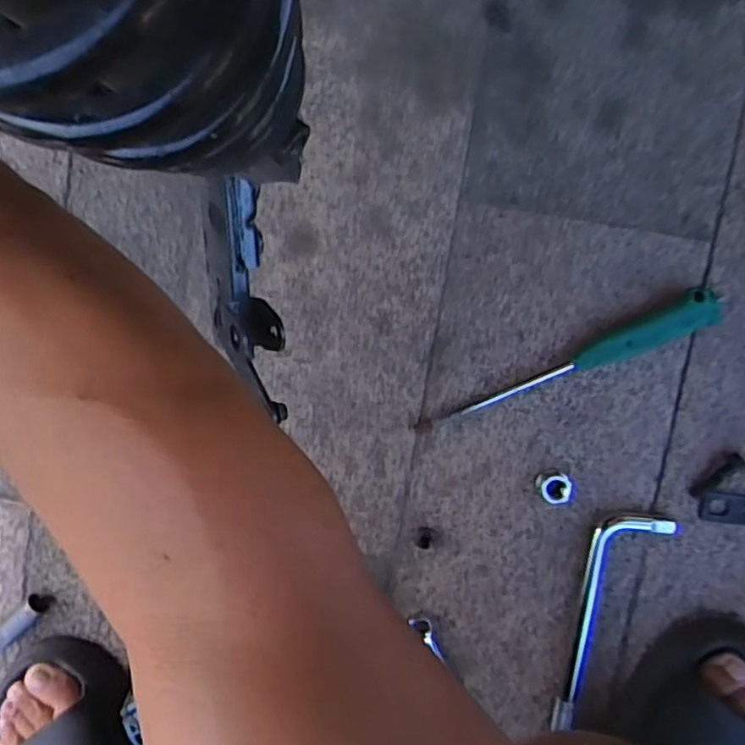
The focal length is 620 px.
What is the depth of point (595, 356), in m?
0.49
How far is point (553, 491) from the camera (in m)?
0.50
